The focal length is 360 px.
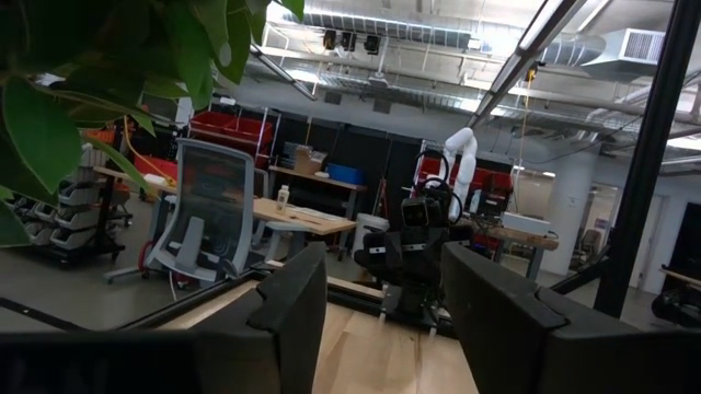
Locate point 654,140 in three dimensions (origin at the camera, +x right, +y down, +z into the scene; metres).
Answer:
(0.566, -0.112, 0.658)

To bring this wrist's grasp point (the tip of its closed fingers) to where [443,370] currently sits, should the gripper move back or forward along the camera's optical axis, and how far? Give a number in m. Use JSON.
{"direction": "forward", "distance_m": 0.491}

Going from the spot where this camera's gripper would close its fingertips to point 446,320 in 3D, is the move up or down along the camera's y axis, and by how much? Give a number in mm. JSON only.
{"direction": "down", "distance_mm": 252}

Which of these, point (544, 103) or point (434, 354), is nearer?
point (434, 354)

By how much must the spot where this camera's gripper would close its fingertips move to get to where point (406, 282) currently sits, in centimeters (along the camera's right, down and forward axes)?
(10.7, 16.0, 65.7)

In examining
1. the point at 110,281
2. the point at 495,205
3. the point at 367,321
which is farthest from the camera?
the point at 495,205

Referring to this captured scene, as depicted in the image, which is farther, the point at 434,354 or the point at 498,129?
the point at 498,129

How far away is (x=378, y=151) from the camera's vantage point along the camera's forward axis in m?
4.738

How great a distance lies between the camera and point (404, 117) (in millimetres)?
5340

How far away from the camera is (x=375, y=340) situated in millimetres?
650

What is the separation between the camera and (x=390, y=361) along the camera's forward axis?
0.587m

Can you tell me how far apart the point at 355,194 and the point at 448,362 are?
402.6 cm

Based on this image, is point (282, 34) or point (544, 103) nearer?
point (544, 103)

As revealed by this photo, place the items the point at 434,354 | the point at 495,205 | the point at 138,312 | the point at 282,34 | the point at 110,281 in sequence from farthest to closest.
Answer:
the point at 282,34
the point at 495,205
the point at 110,281
the point at 138,312
the point at 434,354

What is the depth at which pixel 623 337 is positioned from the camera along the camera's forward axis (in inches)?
1.74

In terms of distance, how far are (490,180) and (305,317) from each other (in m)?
3.902

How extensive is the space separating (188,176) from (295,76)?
4.010 metres

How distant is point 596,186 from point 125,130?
5777 millimetres

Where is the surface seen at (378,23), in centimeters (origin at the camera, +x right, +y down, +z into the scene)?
(27.0, -187.1, 373.7)

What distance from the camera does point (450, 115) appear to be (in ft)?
17.287

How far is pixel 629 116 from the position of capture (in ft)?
14.530

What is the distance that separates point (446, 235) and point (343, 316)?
0.931 feet

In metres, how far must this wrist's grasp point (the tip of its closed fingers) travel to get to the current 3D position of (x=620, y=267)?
0.777

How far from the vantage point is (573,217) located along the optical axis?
503.0 cm

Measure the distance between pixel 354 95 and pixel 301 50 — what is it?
1.001 metres

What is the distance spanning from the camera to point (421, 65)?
4.605m

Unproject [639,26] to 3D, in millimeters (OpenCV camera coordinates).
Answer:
(2611, -1582, 3201)
